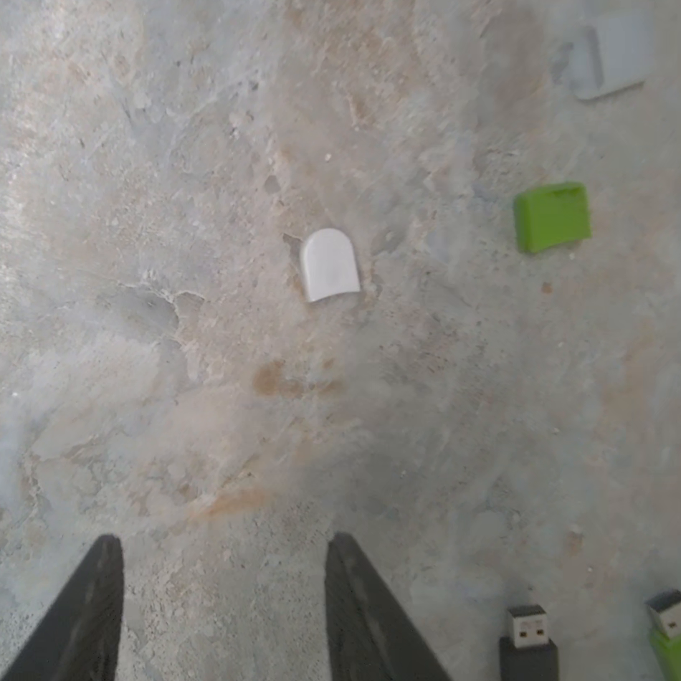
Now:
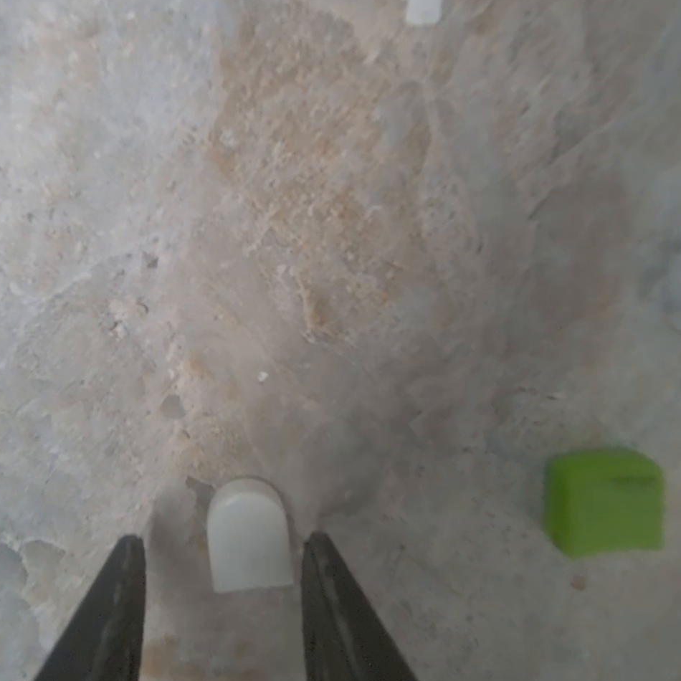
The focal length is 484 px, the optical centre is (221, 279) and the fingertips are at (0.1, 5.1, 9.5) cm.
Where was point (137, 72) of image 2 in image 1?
out of view
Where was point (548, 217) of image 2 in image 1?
[491, 36]
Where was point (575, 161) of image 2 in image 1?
out of view
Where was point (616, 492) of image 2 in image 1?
[555, 202]
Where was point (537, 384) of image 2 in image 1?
[500, 146]
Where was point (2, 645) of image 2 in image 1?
[161, 380]
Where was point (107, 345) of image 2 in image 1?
[228, 144]
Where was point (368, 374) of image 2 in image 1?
[393, 149]
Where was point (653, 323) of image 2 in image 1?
[565, 98]
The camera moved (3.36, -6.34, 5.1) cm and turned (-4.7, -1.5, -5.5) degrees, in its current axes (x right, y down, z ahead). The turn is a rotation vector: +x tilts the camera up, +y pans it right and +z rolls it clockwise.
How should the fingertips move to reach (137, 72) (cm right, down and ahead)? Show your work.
Match in image 1: out of view, so can't triangulate
Depth ≈ 8.7 cm
Right of the camera ≈ -1.5 cm
Down from the camera ≈ -3.5 cm
From the fingertips = (right, down, depth) − fingertips = (-1.5, -3.5, 8.7) − (0.1, 5.1, 9.5) = (-1.6, -8.6, -0.8) cm
Between the fingers? no
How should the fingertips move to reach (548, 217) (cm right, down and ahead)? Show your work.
Match in image 1: (491, 36)
Lens distortion: small, but non-square pixels can throw off triangulation
Depth ≈ 9.2 cm
Right of the camera = (x − centre x) × depth / focal length = (548 − 221) × 9.2 / 484 = 6.2 cm
Down from the camera = (y − centre y) × depth / focal length = (217 − 279) × 9.2 / 484 = -1.2 cm
From the fingertips = (right, down, depth) − fingertips = (6.2, -1.2, 9.2) − (0.1, 5.1, 9.5) = (6.1, -6.3, -0.3) cm
Between the fingers? no
